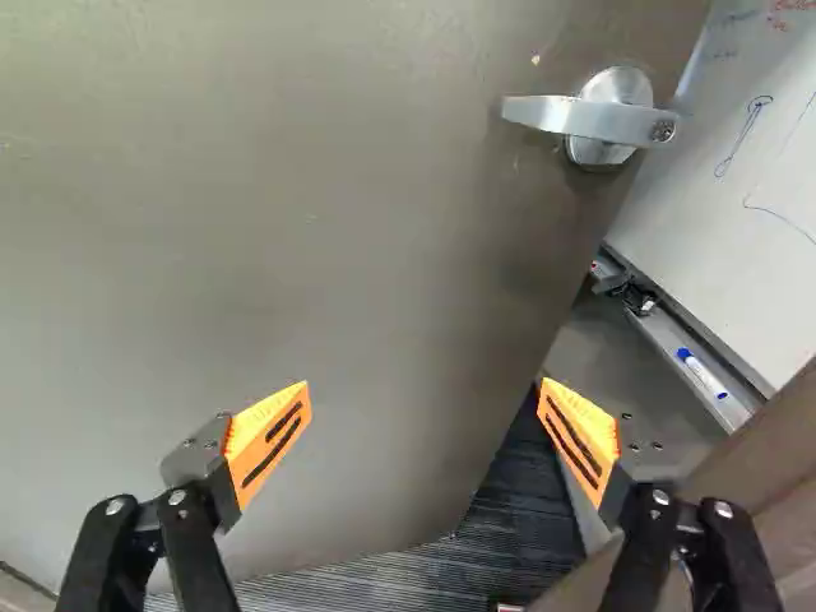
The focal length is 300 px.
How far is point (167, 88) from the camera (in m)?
0.208
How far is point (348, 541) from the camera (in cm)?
72.0
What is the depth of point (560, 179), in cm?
31.8
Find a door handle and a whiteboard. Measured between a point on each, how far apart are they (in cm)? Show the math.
Door handle: at (607, 121), depth ≈ 22.7 cm
Whiteboard: at (715, 223), depth ≈ 59.3 cm
Gap across the image ≈ 45.2 cm
Depth gap = 59.3 − 22.7 = 36.6 cm
Distance = √(gap across the image² + depth gap²) = √(45.2² + 36.6²) = 58.2 cm
